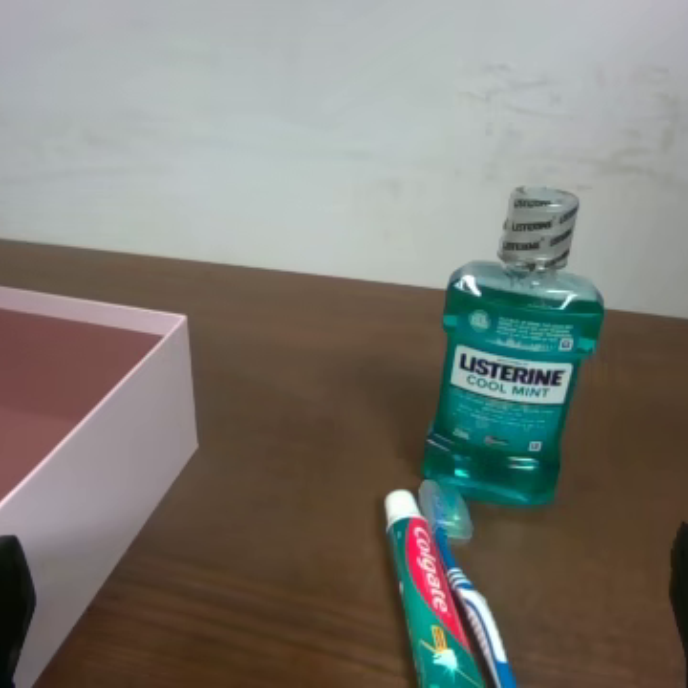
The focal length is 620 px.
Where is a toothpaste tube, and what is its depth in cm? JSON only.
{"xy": [436, 629], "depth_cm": 26.2}
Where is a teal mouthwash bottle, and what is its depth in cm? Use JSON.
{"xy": [526, 308], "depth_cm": 29.7}
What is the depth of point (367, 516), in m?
0.346
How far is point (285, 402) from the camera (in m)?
0.443
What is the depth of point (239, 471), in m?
0.377
